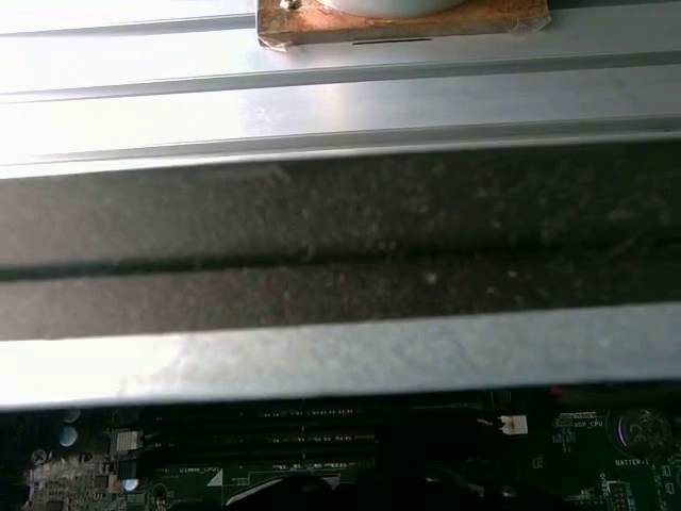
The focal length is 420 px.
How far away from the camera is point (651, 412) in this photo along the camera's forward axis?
6.38 inches

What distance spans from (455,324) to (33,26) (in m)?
0.314

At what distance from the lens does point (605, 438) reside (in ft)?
0.543

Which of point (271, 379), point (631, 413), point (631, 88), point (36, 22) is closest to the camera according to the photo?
point (271, 379)

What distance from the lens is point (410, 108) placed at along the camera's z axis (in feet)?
0.730

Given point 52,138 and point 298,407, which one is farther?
point 52,138

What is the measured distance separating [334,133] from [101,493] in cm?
19.3

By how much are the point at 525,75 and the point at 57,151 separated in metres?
0.254

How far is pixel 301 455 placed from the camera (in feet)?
0.545

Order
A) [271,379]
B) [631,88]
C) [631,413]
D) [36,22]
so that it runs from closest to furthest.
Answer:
[271,379], [631,413], [631,88], [36,22]

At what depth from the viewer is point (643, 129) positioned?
217 mm

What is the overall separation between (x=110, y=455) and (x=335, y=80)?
20.7 centimetres

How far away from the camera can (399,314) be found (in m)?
0.032

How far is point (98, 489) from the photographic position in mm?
167

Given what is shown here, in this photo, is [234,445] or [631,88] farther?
[631,88]

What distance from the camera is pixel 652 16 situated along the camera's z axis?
23.0 cm

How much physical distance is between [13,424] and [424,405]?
0.170m

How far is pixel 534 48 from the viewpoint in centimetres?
22.7

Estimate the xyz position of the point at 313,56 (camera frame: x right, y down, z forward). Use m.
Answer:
(-0.015, -0.112, 0.230)

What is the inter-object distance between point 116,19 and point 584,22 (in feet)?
0.868

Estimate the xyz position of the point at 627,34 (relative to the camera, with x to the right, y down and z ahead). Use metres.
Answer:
(0.157, -0.124, 0.228)

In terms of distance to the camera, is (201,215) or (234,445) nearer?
(201,215)

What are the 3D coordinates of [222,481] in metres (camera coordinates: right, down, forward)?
(-0.047, 0.088, 0.166)
